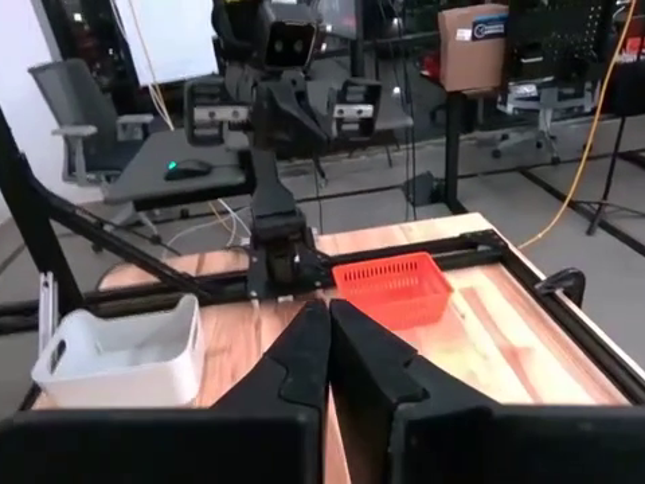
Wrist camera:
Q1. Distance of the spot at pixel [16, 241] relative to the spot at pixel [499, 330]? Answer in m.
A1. 3.42

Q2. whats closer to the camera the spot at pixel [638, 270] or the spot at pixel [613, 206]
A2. spot at pixel [638, 270]

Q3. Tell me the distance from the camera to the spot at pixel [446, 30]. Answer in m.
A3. 2.17

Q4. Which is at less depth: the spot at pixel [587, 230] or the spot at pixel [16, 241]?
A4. spot at pixel [587, 230]

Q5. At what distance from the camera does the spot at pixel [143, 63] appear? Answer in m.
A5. 2.78

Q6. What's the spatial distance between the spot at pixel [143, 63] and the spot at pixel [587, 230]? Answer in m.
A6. 2.83

